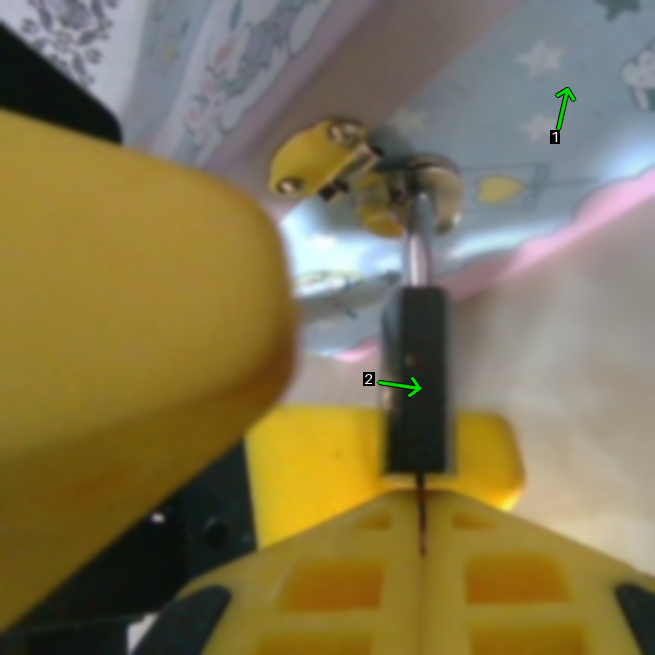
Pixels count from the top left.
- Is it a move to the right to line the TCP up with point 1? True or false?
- true
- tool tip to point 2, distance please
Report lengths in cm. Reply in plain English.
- My estimate: 2.1 cm.
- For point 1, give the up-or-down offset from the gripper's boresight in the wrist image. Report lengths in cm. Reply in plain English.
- Offset is 6.1 cm up.
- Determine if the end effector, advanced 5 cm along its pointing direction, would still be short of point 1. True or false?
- false
